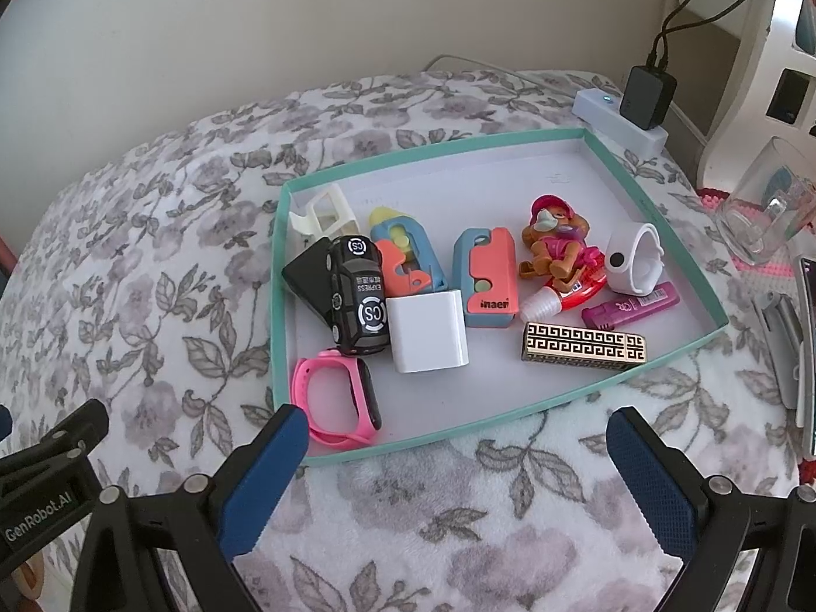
Please work out how wide the white charger cube @ (x=426, y=324) is.
(A) 4.1 cm
(B) 8.6 cm
(A)
The black toy car @ (x=359, y=308) is how far from the camera?
(A) 19.4 cm
(B) 12.2 cm
(A)
camera to the gold patterned bar @ (x=547, y=342) distance pls
(A) 9.7 cm
(B) 20.9 cm
(B)
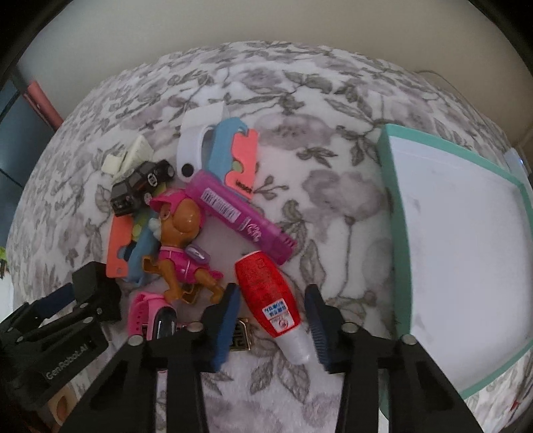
Please work out how wide the red glue bottle @ (x=269, y=298) is.
(A) 8.7 cm
(B) 5.7 cm
(C) 3.8 cm
(D) 2.5 cm
(D)
The black toy car @ (x=130, y=193) is how far from the camera?
(A) 11.9 cm
(B) 7.6 cm
(A)
camera to the purple tube @ (x=204, y=188) distance pls
(A) 110.2 cm
(B) 12.0 cm
(C) 52.6 cm
(D) 25.1 cm
(B)
